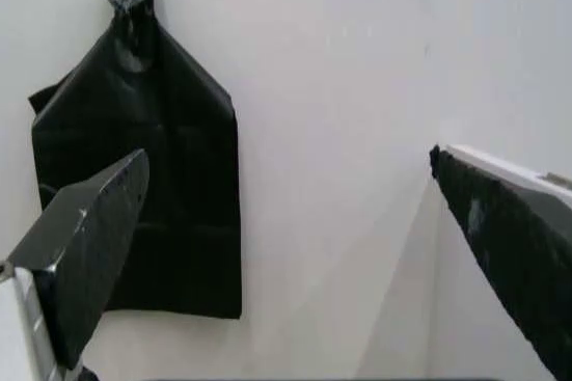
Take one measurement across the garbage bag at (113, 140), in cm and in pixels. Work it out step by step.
Actual span ~ 29.5 cm
Endpoints: (33, 143), (237, 137)
Apparent span = sqrt((237 - 33)**2 + (143 - 137)**2) = 204 px
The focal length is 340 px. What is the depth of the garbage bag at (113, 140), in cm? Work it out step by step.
Depth = focal length * actual span / apparent span = 340 * 29.5 / 204 = 49.2 cm
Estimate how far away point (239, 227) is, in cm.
51.5
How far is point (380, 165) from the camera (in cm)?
55.5
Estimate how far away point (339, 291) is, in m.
0.59
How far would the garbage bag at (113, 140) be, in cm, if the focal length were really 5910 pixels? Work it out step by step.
Depth = focal length * actual span / apparent span = 5910 * 29.5 / 204 = 854.6 cm
